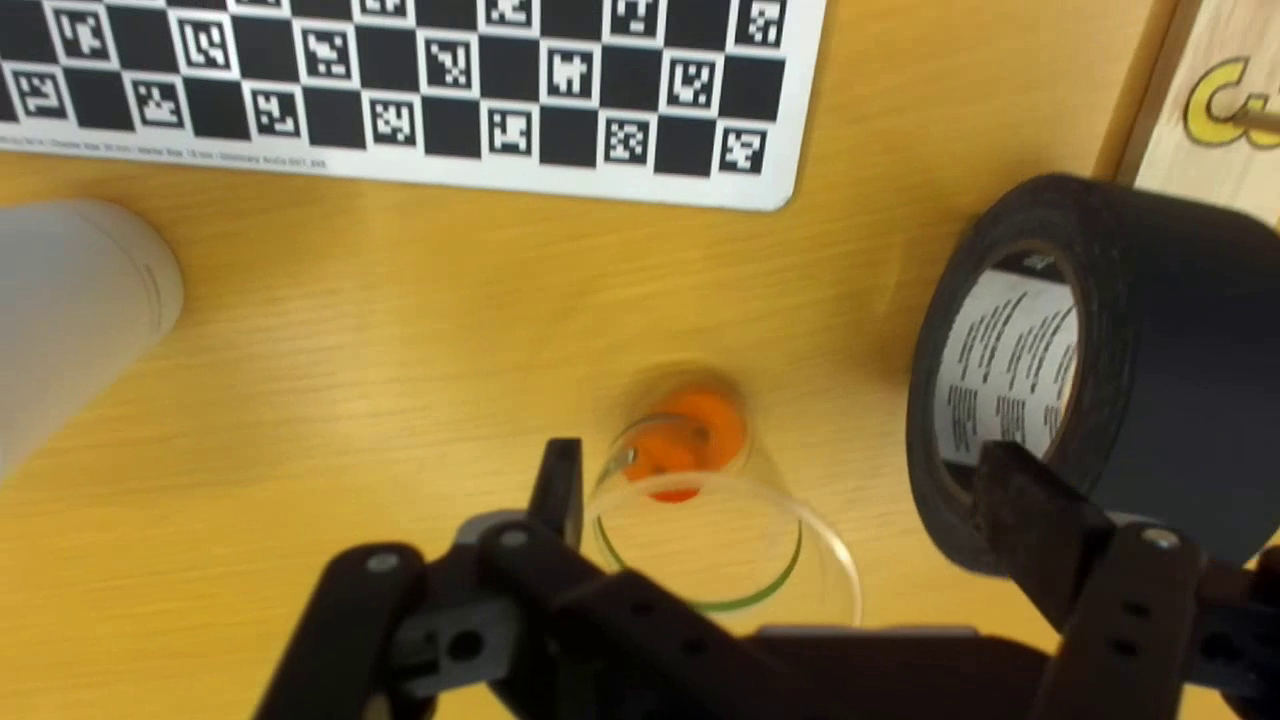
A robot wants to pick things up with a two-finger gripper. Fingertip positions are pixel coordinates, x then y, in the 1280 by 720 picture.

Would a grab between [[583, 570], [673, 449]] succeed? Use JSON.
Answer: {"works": false, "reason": "finger_hits_object"}

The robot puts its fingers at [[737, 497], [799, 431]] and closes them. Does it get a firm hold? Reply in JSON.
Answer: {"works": true}

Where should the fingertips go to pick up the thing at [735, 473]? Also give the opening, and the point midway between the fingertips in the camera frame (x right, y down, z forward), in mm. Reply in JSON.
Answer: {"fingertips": [[743, 500], [792, 428]], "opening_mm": 34, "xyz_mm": [44, 36, 261]}

